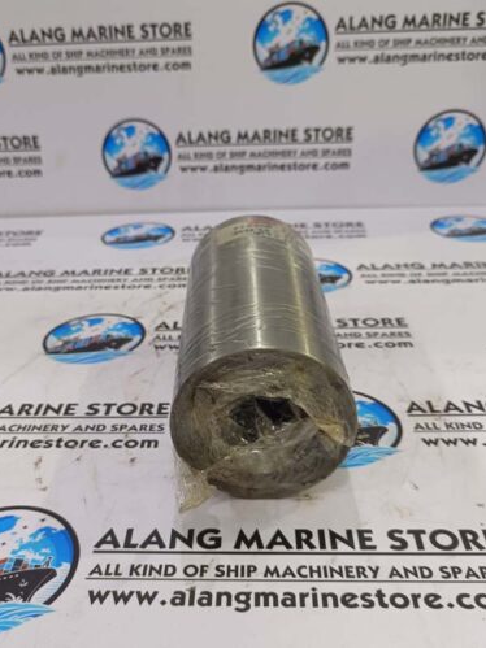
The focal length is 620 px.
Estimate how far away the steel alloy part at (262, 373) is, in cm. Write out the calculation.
Edge pixels: (261, 215), (259, 498)
Physical size ≈ 17.5 cm
Size in the image = √((261 − 259)² + (498 − 215)²) = 283 px
Depth = focal length × physical size / size in the image = 620 × 17.5 / 283 = 38.3 cm
